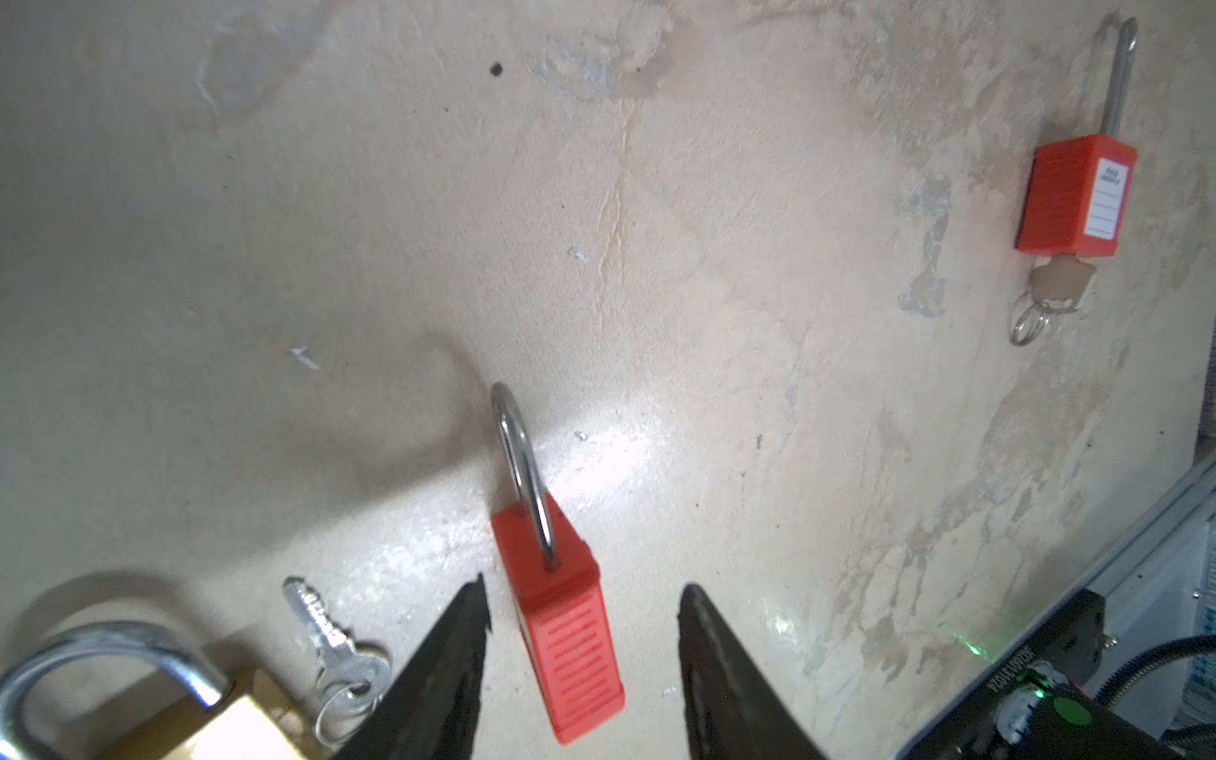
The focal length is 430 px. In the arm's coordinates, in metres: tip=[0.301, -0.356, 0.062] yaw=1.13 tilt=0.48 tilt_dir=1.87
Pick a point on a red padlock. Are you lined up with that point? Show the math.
Red padlock: pixel (555, 581)
Where the gripper would land: (570, 595)
Gap right in the image ≈ -0.003 m
Gap up in the image ≈ 0.002 m
Image right, in the arm's axes = (cos(yaw), sin(yaw)) = (cos(1.13), sin(1.13)) = (0.427, 0.904)
Image up, in the arm's axes = (-sin(yaw), cos(yaw)) = (-0.904, 0.427)
Move = gap right × image right + gap up × image up = -0.003 × (0.427, 0.904) + 0.002 × (-0.904, 0.427) = (-0.003, -0.002) m
Goal = tip + move = (0.301, -0.356) + (-0.003, -0.002) = (0.298, -0.358) m
Length of the move = √((-0.003)² + (-0.002)²) = 0.004 m
Lined up (within 0.02 m)? 0.004 < 0.02, so yes
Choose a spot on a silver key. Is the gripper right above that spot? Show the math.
Silver key: pixel (356, 669)
Where the gripper would land: (570, 595)
Gap right in the image ≈ -0.052 m
Gap up in the image ≈ -0.035 m
Image right, in the arm's axes = (cos(yaw), sin(yaw)) = (cos(1.13), sin(1.13)) = (0.427, 0.904)
Image up, in the arm's axes = (-sin(yaw), cos(yaw)) = (-0.904, 0.427)
Move = gap right × image right + gap up × image up = -0.052 × (0.427, 0.904) + (-0.035) × (-0.904, 0.427) = (0.009, -0.062) m
Goal = tip + move = (0.301, -0.356) + (0.009, -0.062) = (0.310, -0.418) m
Length of the move = √(0.009² + (-0.062)²) = 0.063 m
Lined up (within 0.02 m)? 0.063 ≥ 0.02, so no
